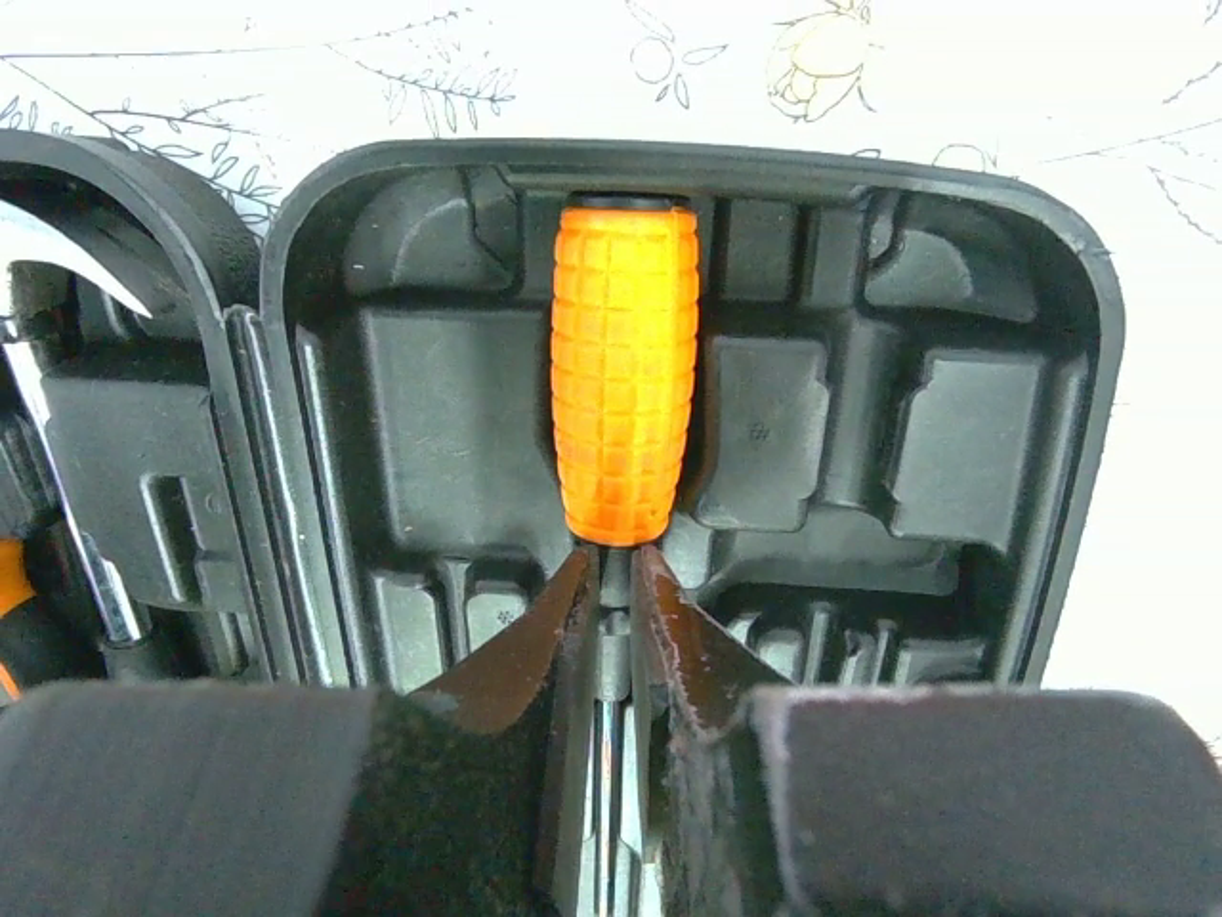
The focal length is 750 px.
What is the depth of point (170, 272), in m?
0.139
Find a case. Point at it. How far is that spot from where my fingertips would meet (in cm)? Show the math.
Where the fingertips would meet: at (614, 560), depth ≈ 14.9 cm
Case: at (953, 442), depth ≈ 13.4 cm
Forward = object depth − fingertip depth = 13.4 − 14.9 = -1.5 cm
Right of the fingertips ≈ 6.1 cm
Down from the fingertips ≈ -2.3 cm
Distance = √(forward² + right² + down²) = √((-1.5)² + 6.1² + (-2.3)²) = 6.7 cm
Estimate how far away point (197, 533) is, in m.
0.163
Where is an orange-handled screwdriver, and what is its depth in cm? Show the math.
Position in the image: (625, 375)
Opposite edges: (625, 209), (625, 547)
Span in the image = 547 − 209 = 338 px
Physical span ≈ 6.1 cm
Distance = focal length × physical span ÷ span in the image = 750 × 6.1 ÷ 338 = 13.5 cm
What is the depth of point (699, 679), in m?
0.080
